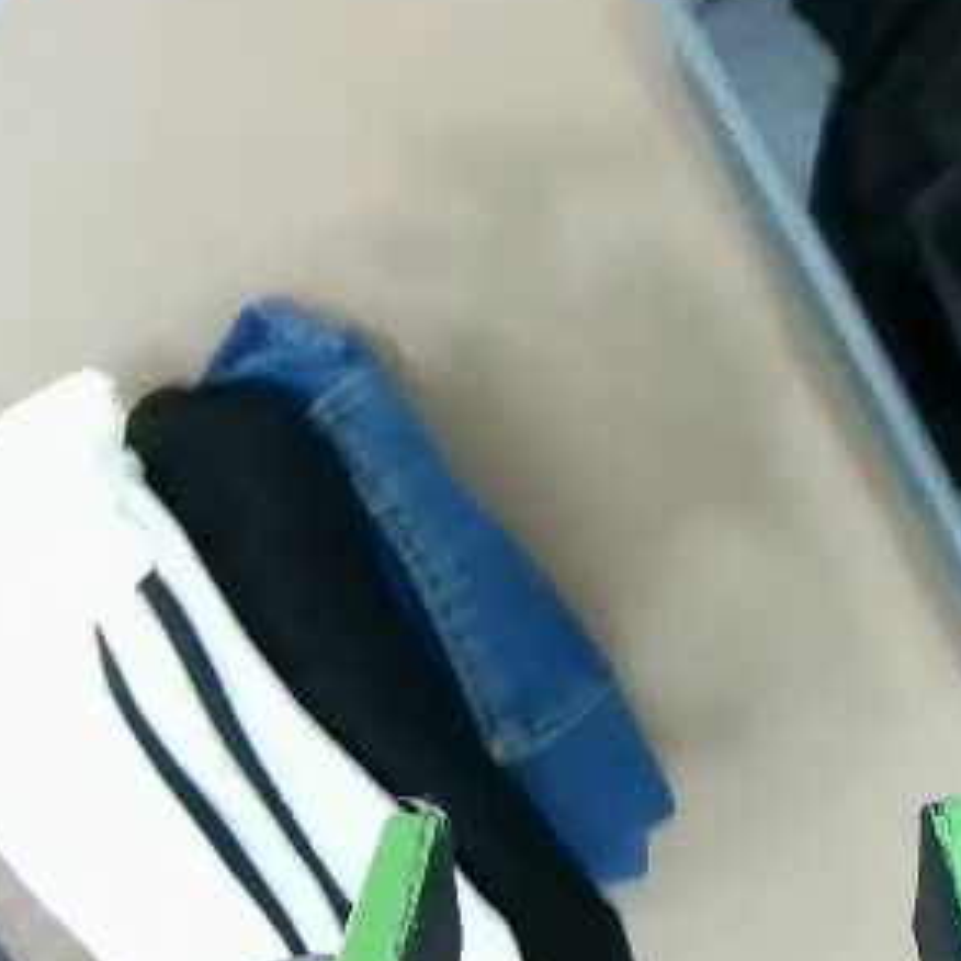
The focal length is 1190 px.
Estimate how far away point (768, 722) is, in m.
0.438
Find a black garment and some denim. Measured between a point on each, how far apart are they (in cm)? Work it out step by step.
Black garment: pixel (255, 485), depth ≈ 31.3 cm
Denim: pixel (541, 689), depth ≈ 37.6 cm
Difference across the image ≈ 9.8 cm
Depth difference = 37.6 - 31.3 = 6.3 cm
Straight-line distance = √(difference across the image² + depth difference²) = √(9.8² + 6.3²) = 11.7 cm
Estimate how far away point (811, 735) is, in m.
0.440
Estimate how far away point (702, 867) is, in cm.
44.9
